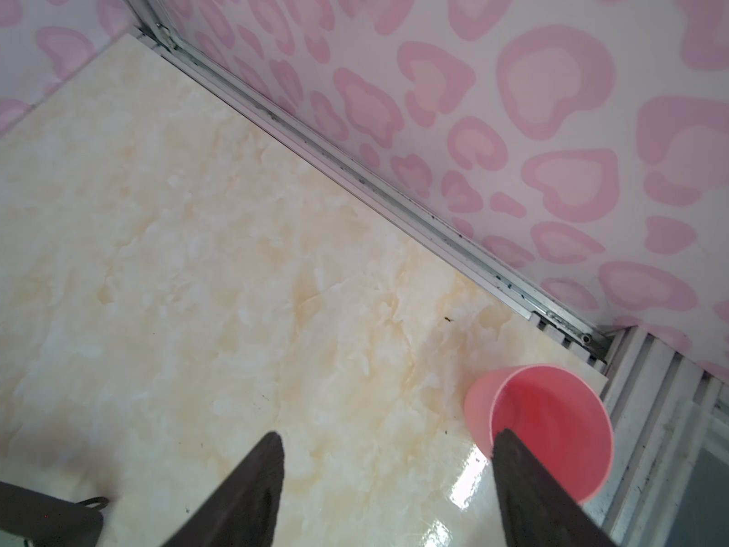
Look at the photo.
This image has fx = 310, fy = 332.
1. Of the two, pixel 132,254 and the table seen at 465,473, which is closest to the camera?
The table seen at 465,473 is nearer.
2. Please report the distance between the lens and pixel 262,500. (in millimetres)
Roughly 82 mm.
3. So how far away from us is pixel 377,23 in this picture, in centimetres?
It's roughly 24.4 cm from the lens.
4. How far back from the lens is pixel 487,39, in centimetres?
Approximately 19.7 cm.
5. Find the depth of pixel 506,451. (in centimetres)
Roughly 8.2 cm.
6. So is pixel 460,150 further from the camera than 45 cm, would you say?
No.
